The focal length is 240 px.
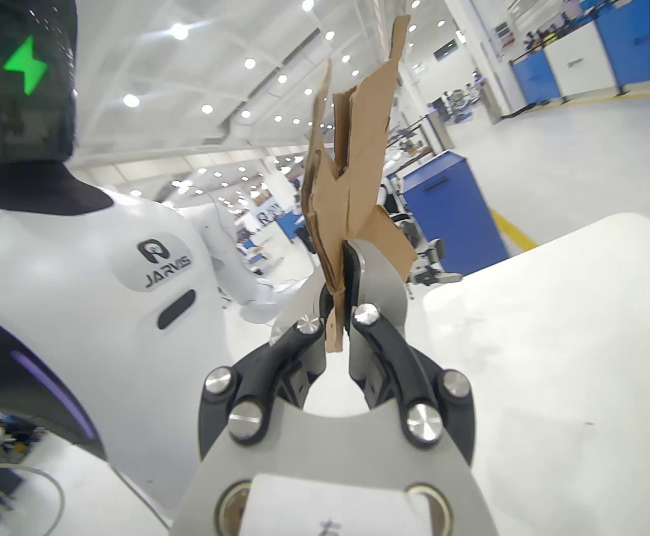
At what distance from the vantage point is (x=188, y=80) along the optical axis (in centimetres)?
398.2

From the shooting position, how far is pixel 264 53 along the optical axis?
446.3cm

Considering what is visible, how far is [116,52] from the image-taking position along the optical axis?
2945 millimetres

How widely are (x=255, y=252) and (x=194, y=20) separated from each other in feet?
12.718

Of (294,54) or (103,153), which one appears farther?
(294,54)

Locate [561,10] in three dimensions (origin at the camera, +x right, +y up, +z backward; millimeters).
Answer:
(3604, 3972, -3420)

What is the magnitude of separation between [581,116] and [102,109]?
7189 millimetres

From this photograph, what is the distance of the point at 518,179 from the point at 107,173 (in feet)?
20.717

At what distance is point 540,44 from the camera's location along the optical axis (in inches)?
156.06

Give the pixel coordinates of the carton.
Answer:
(345, 167)

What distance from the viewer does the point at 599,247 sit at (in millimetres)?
569

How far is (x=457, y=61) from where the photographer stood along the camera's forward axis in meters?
5.454

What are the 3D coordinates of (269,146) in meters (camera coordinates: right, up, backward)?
(-1.764, 3.038, -6.535)

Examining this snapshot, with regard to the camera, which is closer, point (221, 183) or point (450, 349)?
point (450, 349)

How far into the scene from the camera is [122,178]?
4.170 meters

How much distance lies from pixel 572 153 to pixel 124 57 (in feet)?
19.290

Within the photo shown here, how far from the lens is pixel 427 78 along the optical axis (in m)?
5.918

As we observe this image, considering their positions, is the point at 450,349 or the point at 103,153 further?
the point at 103,153
